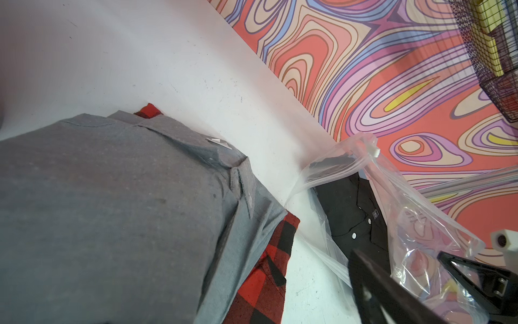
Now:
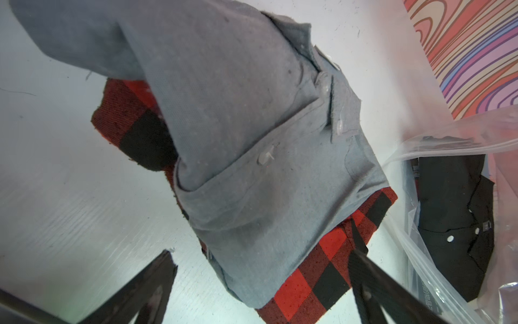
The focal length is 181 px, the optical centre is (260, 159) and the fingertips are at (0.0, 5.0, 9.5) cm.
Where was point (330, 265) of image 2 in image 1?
[254, 312]
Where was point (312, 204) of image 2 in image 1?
[226, 261]
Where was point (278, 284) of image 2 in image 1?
out of view
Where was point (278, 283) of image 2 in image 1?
out of view
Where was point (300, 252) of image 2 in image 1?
[222, 311]
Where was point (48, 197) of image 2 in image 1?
out of view
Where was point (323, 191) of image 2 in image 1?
[233, 244]
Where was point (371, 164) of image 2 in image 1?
[268, 201]
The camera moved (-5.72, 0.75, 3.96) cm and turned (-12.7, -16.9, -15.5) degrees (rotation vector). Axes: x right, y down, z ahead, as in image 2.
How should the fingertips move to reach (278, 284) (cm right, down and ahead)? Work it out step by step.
Match in image 1: out of view, so can't triangulate
Depth ≈ 15.9 cm
Right of the camera ≈ 1.6 cm
Down from the camera ≈ 10.3 cm
From the fingertips = (right, down, depth) − fingertips = (1.6, 10.3, 15.9) − (0.0, 5.0, 9.5) = (1.6, 5.3, 6.4) cm
Would closing now pinch that exact spot? no
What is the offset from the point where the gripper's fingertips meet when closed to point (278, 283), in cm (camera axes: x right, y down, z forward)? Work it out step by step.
Match in image 1: out of view, so can't triangulate
Depth ≈ 15.9 cm
Right of the camera ≈ 1.6 cm
Down from the camera ≈ 10.2 cm
From the fingertips = (right, down, depth) − fingertips = (1.6, 10.2, 15.9) − (0.0, 5.0, 9.5) = (1.6, 5.2, 6.4) cm
Would closing now pinch that exact spot? no
